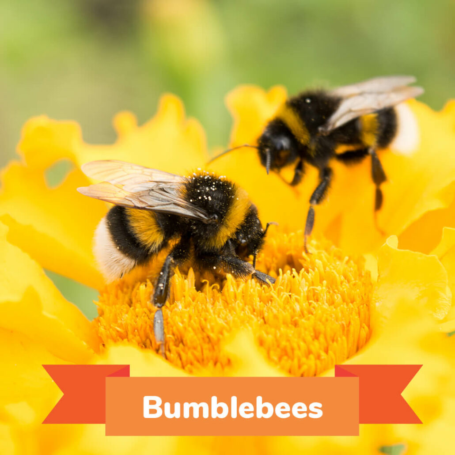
The longest visible dimension of the orange flower center is 22 mm.
From one end to the other, the black and yellow bumblebee at <333, 130> is roughly 21 mm.
